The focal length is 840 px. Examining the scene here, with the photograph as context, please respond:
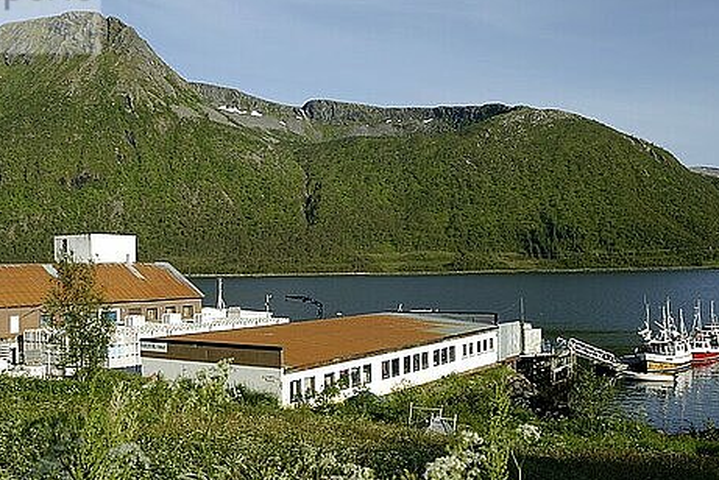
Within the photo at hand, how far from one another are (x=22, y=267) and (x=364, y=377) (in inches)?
960

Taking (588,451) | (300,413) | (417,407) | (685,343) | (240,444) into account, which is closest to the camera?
(240,444)

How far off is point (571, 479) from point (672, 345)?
4748 cm

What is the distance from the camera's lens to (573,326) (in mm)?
75019

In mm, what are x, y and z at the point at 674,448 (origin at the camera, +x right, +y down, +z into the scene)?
(6378, 4222, 17147)

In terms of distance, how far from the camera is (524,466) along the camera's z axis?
39.0 feet

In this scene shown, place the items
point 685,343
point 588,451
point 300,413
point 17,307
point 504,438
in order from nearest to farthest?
point 504,438
point 588,451
point 300,413
point 17,307
point 685,343

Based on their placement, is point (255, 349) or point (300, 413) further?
point (255, 349)

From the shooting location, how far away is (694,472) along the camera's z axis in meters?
12.3

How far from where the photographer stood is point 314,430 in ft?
48.4

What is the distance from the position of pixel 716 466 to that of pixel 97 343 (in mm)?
18990

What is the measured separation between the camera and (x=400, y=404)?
2634 centimetres

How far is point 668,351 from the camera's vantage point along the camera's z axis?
54.3 metres

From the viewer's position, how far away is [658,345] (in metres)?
55.3

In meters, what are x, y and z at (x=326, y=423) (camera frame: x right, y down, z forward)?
(-0.64, 3.60, 16.39)

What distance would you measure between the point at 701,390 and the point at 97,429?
158ft

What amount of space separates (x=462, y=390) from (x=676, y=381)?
2323 cm

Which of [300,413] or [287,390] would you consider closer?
[300,413]

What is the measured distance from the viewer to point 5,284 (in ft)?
142

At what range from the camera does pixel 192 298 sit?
5036cm

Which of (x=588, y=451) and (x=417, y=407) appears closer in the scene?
(x=588, y=451)

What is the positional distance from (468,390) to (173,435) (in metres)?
22.1

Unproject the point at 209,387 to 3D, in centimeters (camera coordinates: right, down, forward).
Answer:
(-85, 83, 471)
